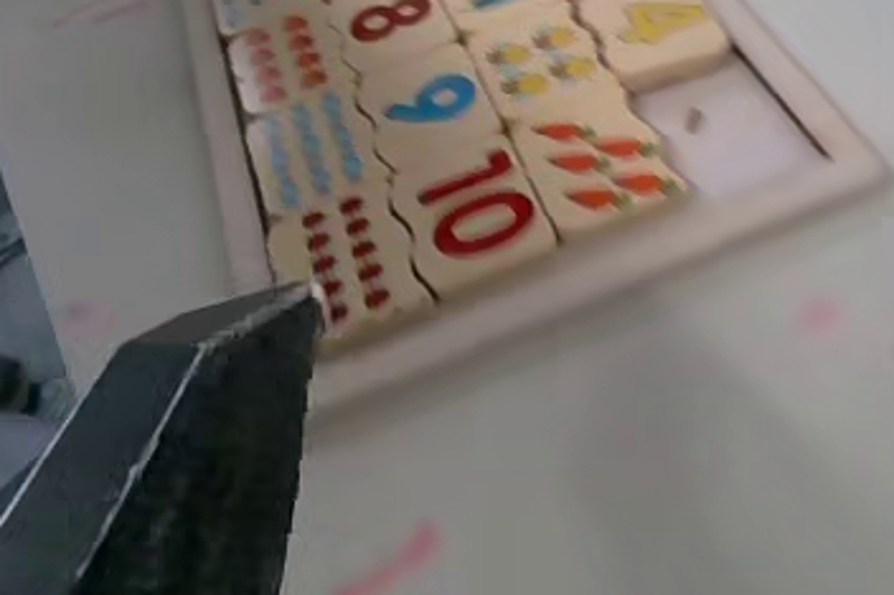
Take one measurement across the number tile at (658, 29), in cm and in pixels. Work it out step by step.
True span: about 2.7 cm
Edges: (602, 48), (710, 12)
Span in the image = sqrt((710 - 602)^2 + (48 - 12)^2) = 114 px
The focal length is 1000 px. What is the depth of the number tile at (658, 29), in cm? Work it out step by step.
Distance = focal length * true span / span in the image = 1000 * 2.7 / 114 = 23.7 cm
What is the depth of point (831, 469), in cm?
16.5
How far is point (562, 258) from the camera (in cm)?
19.7
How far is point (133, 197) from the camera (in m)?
0.238
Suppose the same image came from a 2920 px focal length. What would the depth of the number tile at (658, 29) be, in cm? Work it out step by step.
Distance = focal length * true span / span in the image = 2920 * 2.7 / 114 = 69.2 cm
